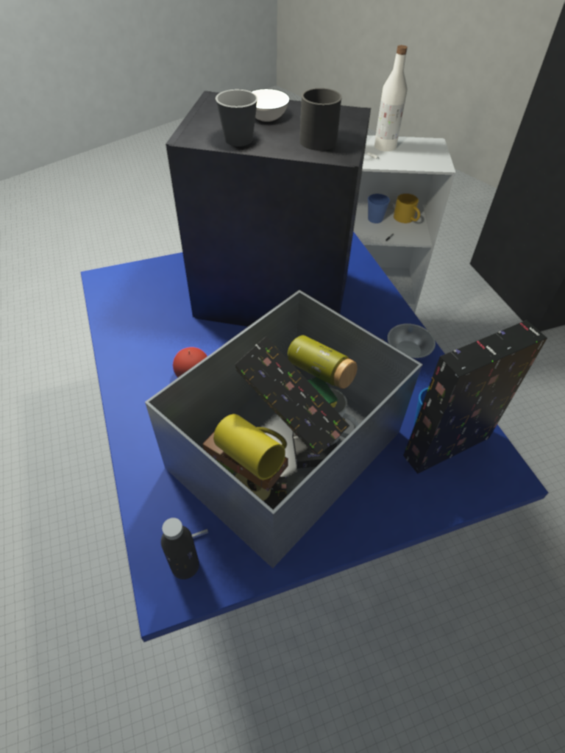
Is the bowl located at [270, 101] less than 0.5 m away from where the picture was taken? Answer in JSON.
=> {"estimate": false}
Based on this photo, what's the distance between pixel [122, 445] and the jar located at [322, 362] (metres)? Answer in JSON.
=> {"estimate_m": 0.46}
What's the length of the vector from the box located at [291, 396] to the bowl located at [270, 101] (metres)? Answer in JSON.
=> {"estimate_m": 0.64}
